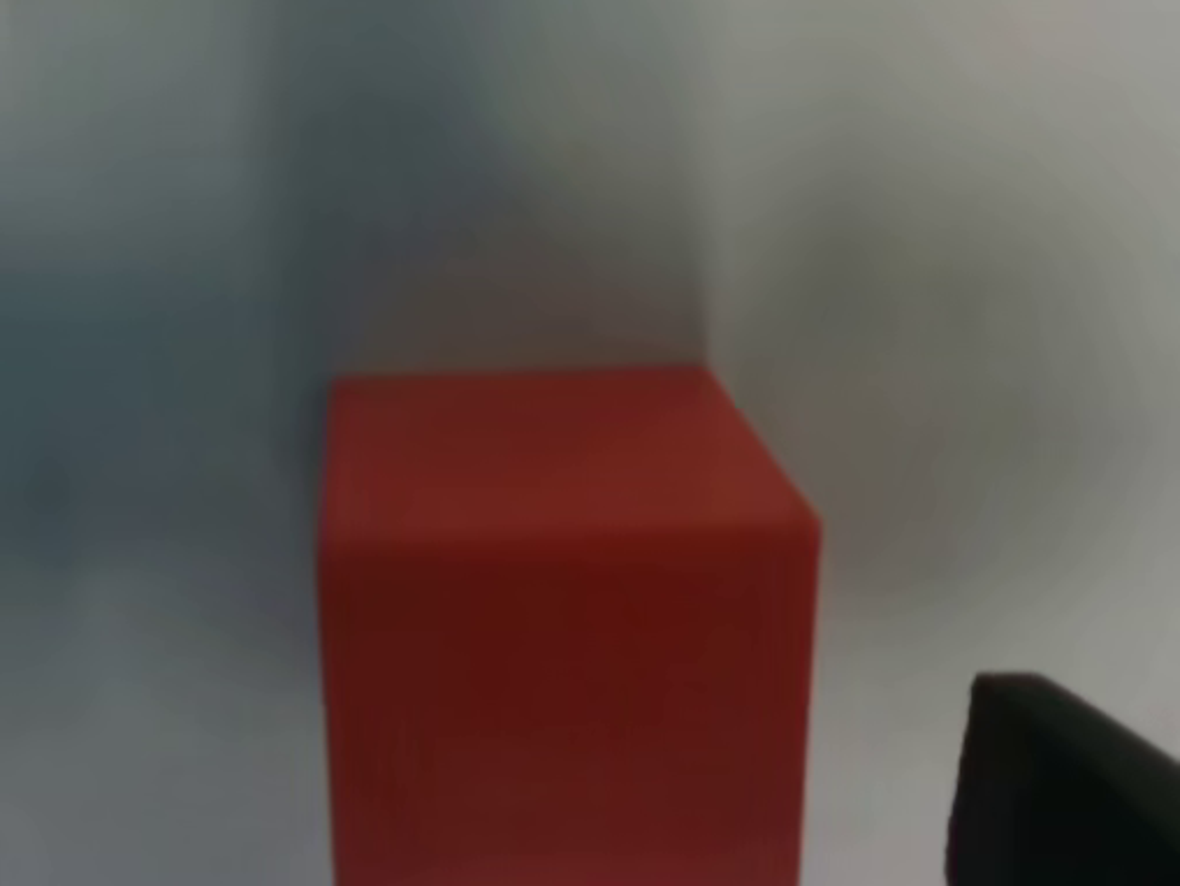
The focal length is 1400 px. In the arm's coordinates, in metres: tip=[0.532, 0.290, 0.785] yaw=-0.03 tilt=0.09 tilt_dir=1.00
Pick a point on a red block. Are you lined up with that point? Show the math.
Red block: at (569, 629)
Spot straight below the gripper: (489, 722)
Gap right in the image ≈ 0.007 m
Gap up in the image ≈ 0.010 m
Image right, in the arm's axes = (cos(yaw), sin(yaw)) = (cos(-0.03), sin(-0.03)) = (1.000, -0.030)
Image up, in the arm's axes = (-sin(yaw), cos(yaw)) = (0.030, 1.000)
Move = gap right × image right + gap up × image up = 0.007 × (1.000, -0.030) + 0.010 × (0.030, 1.000) = (0.007, 0.010) m
Target = tip + move = (0.532, 0.290) + (0.007, 0.010) = (0.539, 0.300) m
Distance to move = √(0.007² + 0.010²) = 0.012 m
Lined up (within 0.02 m)? 0.012 < 0.02, so yes
